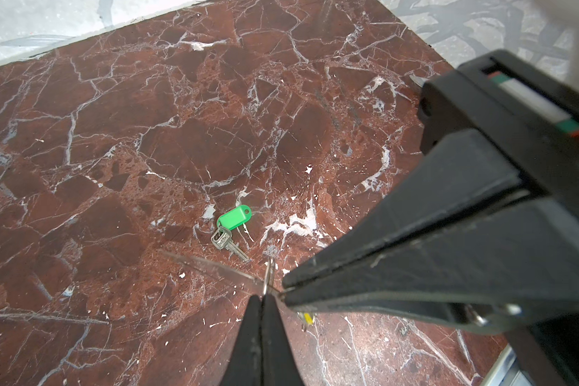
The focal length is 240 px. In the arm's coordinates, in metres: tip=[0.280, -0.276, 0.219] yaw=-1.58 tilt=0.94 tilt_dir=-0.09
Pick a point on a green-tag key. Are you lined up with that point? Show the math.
Green-tag key: at (231, 227)
Spot straight below the gripper: (240, 305)
Offset right in the image ~ -0.016 m
Offset up in the image ~ 0.085 m
Image right, in the arm's axes = (cos(yaw), sin(yaw)) = (cos(-1.58), sin(-1.58)) = (-0.009, -1.000)
Image up, in the arm's axes = (-sin(yaw), cos(yaw)) = (1.000, -0.009)
Move = offset right * image right + offset up * image up = -0.016 * (-0.009, -1.000) + 0.085 * (1.000, -0.009) = (0.085, 0.015) m
New position = tip + move = (0.280, -0.276) + (0.085, 0.015) = (0.365, -0.261) m
Distance to move = sqrt(0.085**2 + 0.015**2) = 0.086 m
Lined up (within 0.02 m)? 0.086 >= 0.02, so no
